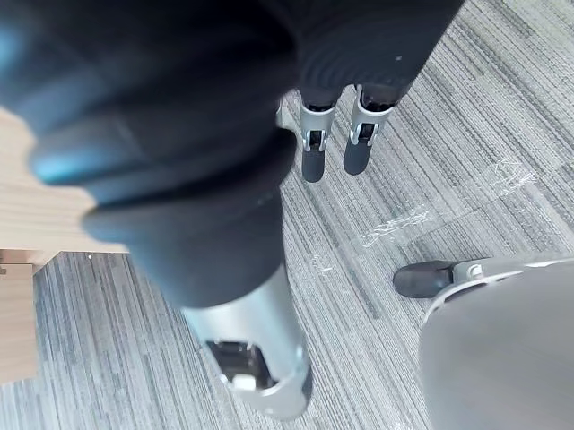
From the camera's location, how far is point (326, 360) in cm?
62.5

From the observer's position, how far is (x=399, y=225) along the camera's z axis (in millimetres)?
590

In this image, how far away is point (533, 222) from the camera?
492mm

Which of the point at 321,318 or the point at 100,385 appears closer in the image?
the point at 321,318

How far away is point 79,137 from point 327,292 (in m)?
0.638

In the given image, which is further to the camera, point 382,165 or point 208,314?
point 382,165

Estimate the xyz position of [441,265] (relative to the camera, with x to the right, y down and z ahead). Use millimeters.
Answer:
(311, 76, 521)

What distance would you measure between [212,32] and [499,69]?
0.736 meters

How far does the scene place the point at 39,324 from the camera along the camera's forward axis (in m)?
1.124

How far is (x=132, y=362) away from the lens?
2.941 feet

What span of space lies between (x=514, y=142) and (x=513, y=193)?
101mm

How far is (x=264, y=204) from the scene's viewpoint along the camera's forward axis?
0.207ft

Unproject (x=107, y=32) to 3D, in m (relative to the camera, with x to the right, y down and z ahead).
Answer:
(-0.027, -0.031, 0.042)

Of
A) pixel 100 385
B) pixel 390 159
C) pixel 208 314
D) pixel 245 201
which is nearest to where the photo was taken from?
pixel 245 201

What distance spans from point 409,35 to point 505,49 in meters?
0.712

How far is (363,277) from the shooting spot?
2.006ft

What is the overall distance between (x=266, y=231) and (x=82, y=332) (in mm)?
1258

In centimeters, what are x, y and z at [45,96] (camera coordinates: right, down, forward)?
(-4.2, -2.3, 4.8)

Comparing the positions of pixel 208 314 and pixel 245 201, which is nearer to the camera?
pixel 245 201

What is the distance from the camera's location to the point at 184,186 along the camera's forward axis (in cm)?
5.3

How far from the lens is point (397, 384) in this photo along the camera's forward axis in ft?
1.824

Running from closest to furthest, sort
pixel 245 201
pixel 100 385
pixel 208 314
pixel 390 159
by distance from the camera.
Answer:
pixel 245 201
pixel 208 314
pixel 390 159
pixel 100 385

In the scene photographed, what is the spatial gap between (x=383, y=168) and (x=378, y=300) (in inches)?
11.65
